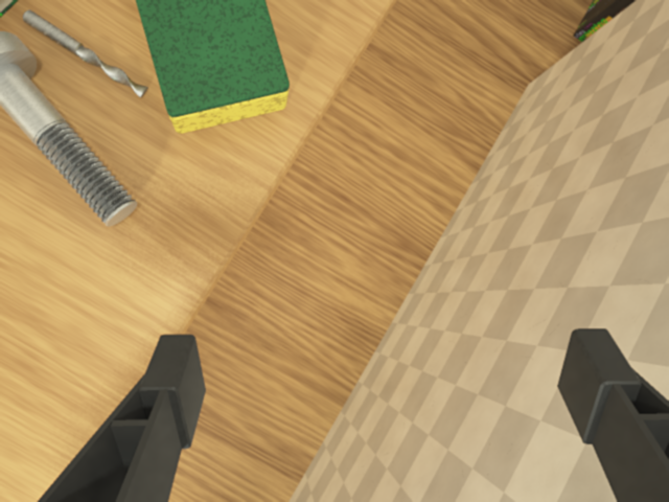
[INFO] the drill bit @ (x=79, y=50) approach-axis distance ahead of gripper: 20.5 cm.
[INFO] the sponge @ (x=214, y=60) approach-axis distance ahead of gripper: 18.4 cm.
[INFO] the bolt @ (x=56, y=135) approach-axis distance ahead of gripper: 15.6 cm.
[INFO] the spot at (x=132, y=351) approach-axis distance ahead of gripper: 11.6 cm.
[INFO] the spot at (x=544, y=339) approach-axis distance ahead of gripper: 26.1 cm.
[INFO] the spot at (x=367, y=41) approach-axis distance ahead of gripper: 24.4 cm.
